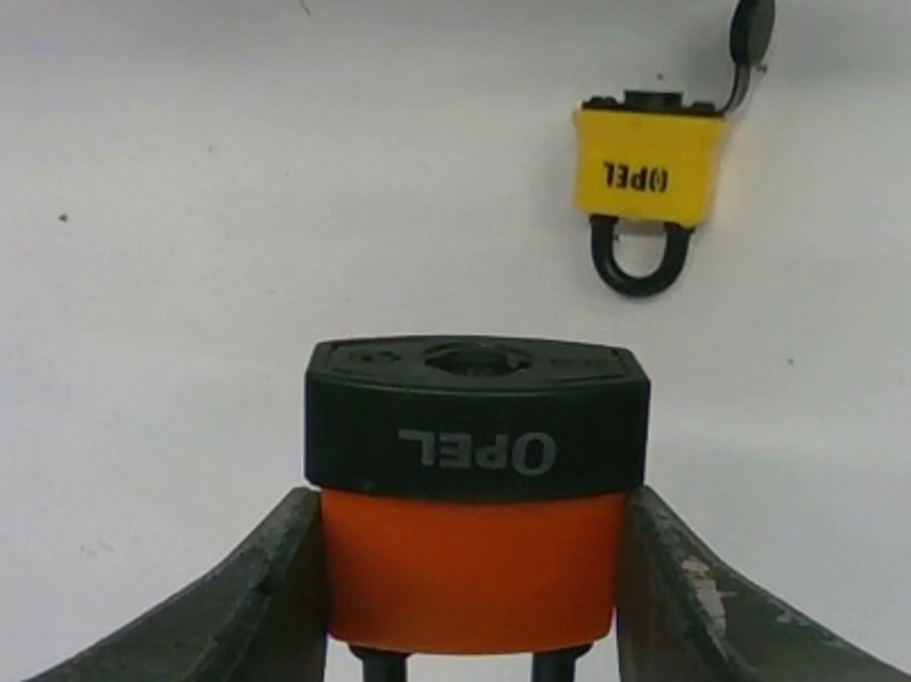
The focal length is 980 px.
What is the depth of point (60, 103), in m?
0.49
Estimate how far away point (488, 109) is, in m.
0.37
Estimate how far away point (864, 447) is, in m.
0.32
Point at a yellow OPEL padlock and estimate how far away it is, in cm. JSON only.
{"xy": [651, 134], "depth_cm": 31.0}
